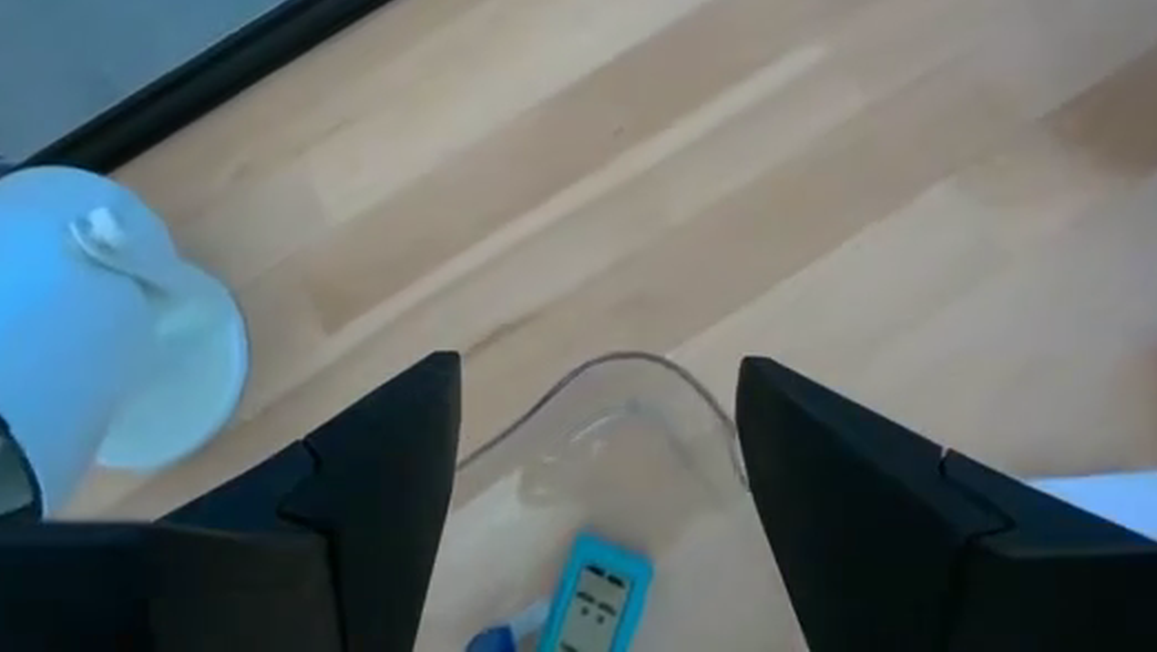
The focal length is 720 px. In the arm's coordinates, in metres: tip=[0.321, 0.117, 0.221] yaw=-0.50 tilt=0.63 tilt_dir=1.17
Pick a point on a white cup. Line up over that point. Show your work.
White cup: at (14, 375)
Where the gripper would land: (592, 438)
Offset right in the image ≈ -0.162 m
Offset up in the image ≈ 0.013 m
Image right, in the arm's axes = (cos(yaw), sin(yaw)) = (cos(-0.50), sin(-0.50)) = (0.878, -0.479)
Image up, in the arm's axes = (-sin(yaw), cos(yaw)) = (0.479, 0.878)
Move = offset right * image right + offset up * image up = -0.162 * (0.878, -0.479) + 0.013 * (0.479, 0.878) = (-0.136, 0.089) m
New position = tip + move = (0.321, 0.117) + (-0.136, 0.089) = (0.185, 0.206) m
Distance to move = sqrt((-0.136)^2 + 0.089^2) = 0.163 m
Lined up to begin with (within 0.02 m)? 0.163 >= 0.02, so no
